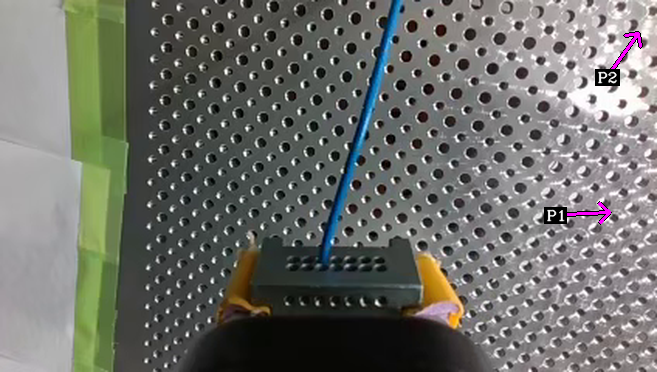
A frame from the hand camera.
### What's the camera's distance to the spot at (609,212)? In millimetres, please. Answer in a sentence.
The depth is 342 mm.

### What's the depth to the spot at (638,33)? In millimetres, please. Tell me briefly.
Depth: 306 mm.

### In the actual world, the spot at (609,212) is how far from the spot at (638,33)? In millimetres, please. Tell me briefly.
Around 124 mm.

